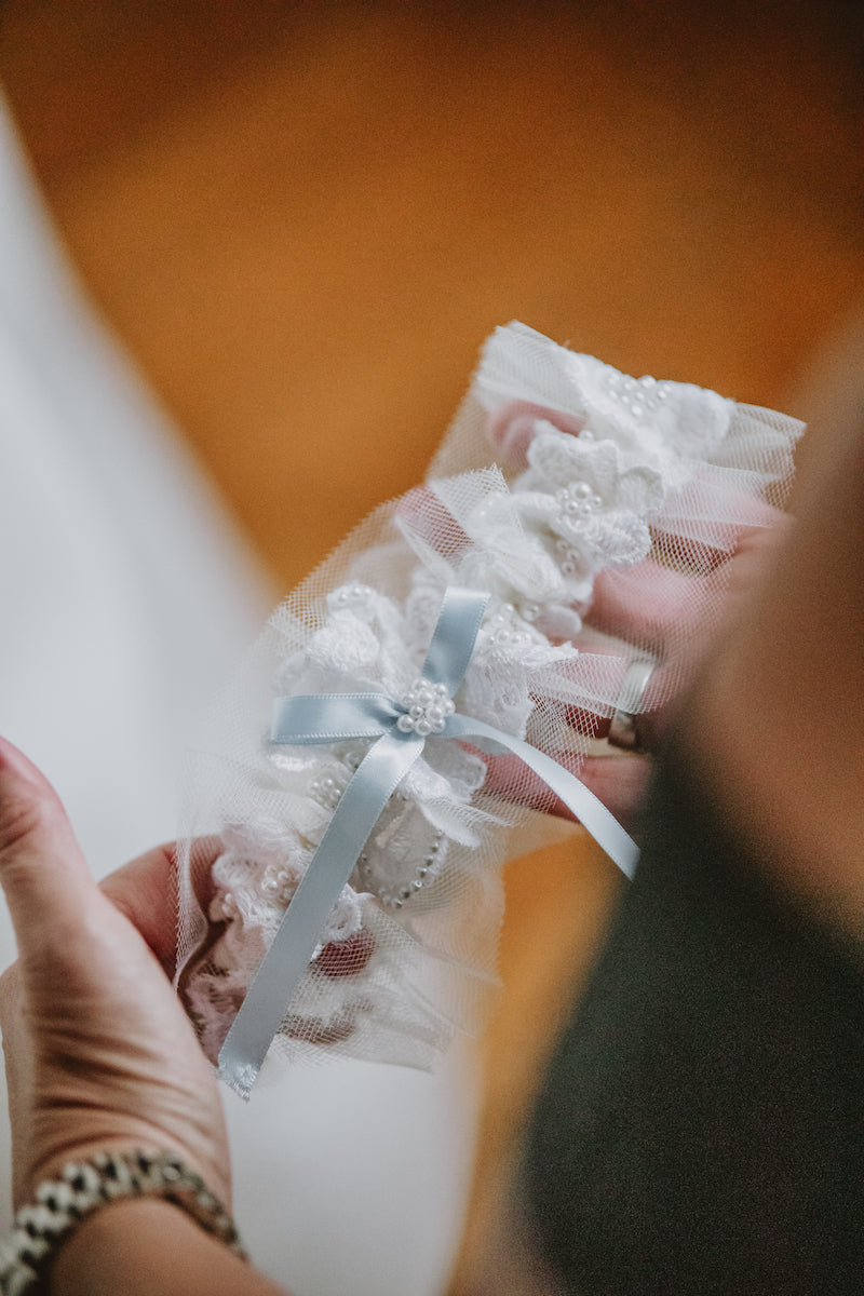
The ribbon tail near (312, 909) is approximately 0.3 inches in width.
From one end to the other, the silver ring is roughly 0.8 inches.
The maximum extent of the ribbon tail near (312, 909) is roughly 3.1 inches.
